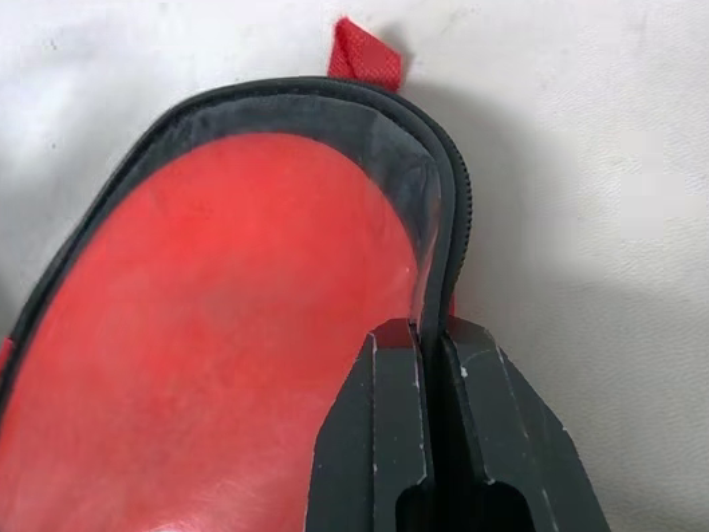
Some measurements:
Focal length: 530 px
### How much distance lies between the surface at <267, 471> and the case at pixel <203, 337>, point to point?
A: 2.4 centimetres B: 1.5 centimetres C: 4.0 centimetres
C

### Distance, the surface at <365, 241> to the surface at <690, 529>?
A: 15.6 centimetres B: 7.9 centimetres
B

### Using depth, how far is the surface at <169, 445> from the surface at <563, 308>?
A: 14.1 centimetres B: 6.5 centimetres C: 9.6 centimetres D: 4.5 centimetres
C

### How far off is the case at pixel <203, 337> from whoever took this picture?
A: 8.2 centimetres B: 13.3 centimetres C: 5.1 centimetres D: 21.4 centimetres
B

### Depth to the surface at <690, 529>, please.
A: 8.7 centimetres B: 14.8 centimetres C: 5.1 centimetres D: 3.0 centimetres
A

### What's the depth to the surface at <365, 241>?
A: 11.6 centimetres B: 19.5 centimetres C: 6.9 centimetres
A

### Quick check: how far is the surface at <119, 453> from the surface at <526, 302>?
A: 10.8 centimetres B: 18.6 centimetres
A

